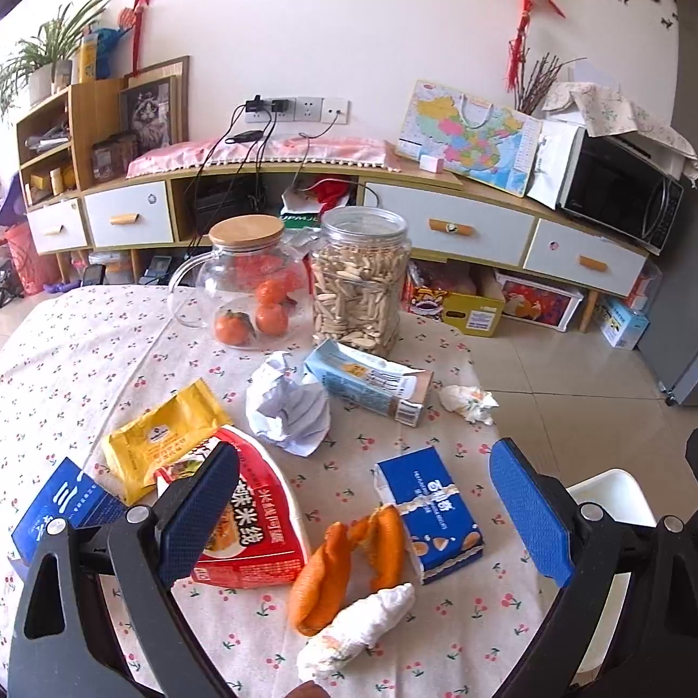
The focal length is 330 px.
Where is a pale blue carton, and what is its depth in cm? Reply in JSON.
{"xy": [369, 383], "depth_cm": 30.6}
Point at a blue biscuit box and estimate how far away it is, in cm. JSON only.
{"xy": [431, 516], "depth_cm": 22.7}
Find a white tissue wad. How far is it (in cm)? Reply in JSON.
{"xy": [356, 634], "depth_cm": 14.6}
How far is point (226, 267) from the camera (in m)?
0.320
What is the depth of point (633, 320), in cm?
94.3
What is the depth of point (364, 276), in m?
0.300
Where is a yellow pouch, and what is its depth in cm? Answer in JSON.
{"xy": [162, 435], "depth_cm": 26.2}
